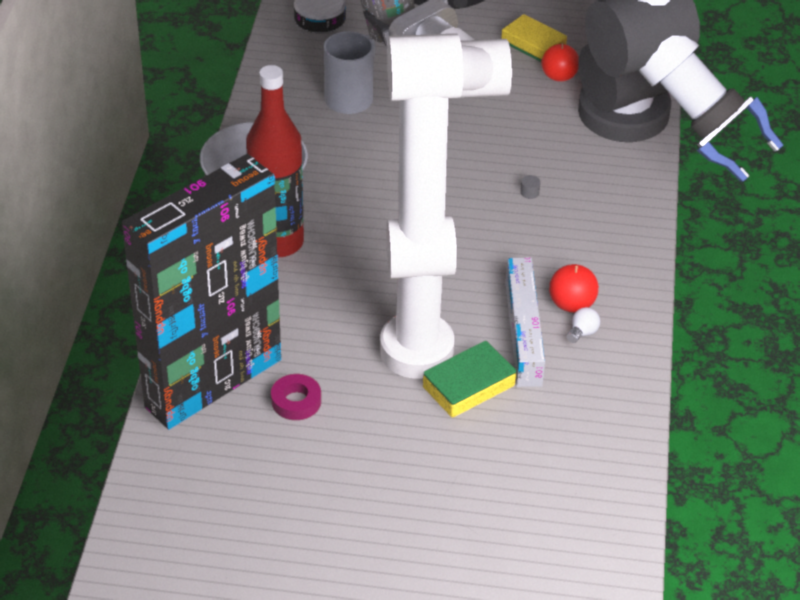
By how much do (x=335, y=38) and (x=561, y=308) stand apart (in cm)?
60.2

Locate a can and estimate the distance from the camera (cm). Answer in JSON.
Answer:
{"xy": [319, 15], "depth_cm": 288.7}

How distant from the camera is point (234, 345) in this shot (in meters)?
2.298

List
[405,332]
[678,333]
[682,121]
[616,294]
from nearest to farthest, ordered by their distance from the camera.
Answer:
1. [405,332]
2. [616,294]
3. [678,333]
4. [682,121]

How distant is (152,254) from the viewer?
2.083 metres

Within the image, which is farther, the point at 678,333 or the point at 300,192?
the point at 678,333

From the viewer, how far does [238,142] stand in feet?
8.795

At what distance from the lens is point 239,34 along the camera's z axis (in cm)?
399.9

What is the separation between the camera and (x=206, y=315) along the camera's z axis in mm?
2221

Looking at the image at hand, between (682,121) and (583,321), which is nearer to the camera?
(583,321)

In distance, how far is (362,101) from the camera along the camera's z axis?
2.757 m

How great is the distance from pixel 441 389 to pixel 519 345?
12.2 cm

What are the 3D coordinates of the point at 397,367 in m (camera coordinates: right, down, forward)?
(-0.003, 0.090, 2.364)

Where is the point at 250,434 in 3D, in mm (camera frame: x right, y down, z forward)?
(-193, 173, 2298)

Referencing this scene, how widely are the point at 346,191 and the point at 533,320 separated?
40.7 centimetres

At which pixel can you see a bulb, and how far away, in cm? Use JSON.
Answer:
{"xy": [583, 324], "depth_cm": 240.9}

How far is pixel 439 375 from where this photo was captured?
233.6 centimetres

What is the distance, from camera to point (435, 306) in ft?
7.598

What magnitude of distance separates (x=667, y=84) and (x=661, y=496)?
0.587 meters
